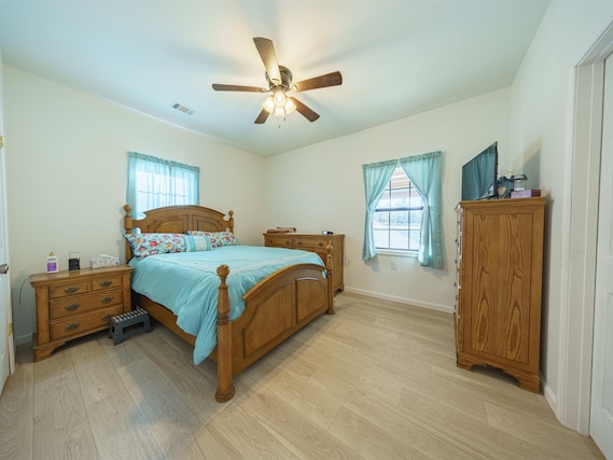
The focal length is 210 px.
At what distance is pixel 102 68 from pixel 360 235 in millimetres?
3575

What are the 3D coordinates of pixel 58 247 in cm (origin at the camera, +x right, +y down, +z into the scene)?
(-265, 19, 222)

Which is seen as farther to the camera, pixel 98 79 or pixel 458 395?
pixel 98 79

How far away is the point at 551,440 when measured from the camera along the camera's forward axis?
1.17 meters

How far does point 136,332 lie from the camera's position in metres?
2.16

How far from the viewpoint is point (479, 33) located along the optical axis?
1.73 m

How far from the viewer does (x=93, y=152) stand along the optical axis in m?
2.44

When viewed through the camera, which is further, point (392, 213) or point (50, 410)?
point (392, 213)

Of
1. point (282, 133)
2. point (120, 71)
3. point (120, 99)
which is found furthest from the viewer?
point (282, 133)

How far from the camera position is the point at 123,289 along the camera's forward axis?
2.25 metres

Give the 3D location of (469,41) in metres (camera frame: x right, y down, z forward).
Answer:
(1.34, -1.56, 1.80)

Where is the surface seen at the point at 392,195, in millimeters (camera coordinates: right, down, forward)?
(1273, -511, 3205)

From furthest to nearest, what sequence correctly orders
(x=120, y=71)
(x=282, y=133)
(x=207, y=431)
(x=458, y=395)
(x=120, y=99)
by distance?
(x=282, y=133) → (x=120, y=99) → (x=120, y=71) → (x=458, y=395) → (x=207, y=431)

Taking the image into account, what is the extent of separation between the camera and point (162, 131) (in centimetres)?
302

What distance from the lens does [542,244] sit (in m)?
1.47

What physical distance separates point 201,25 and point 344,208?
2.72 metres

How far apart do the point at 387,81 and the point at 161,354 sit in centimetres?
344

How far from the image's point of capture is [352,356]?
1.89 meters

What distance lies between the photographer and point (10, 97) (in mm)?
1972

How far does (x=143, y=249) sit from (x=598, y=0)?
3.90 meters

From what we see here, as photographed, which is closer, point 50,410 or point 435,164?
point 50,410

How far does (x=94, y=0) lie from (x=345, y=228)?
3.38m

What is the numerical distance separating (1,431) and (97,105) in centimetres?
302
